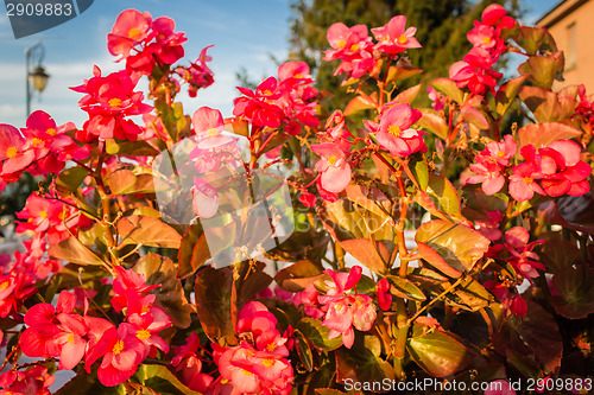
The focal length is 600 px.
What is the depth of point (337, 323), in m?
0.392
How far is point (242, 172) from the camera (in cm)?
43.3
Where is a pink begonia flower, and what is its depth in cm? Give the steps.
Location: (346, 306)
Opposite edges: (342, 272), (351, 346)
Span in the image = √((351 − 342)² + (346 − 272)²) = 75 px
Actual span ≈ 5.0 cm
Depth = focal length × actual span / span in the image = 600 × 5.0 / 75 = 40.0 cm
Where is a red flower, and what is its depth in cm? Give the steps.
Location: (117, 355)
Opposite edges: (100, 381), (133, 326)
Span in the image = √((133 − 100)² + (381 − 326)²) = 64 px
Actual span ≈ 4.0 cm
Depth = focal length × actual span / span in the image = 600 × 4.0 / 64 = 37.5 cm
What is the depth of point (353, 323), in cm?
39.3
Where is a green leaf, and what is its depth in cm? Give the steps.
Location: (216, 303)
Opposite edges: (210, 267), (228, 343)
Span in the image = √((228 − 210)² + (343 − 267)²) = 78 px
Actual span ≈ 5.6 cm
Depth = focal length × actual span / span in the image = 600 × 5.6 / 78 = 43.1 cm
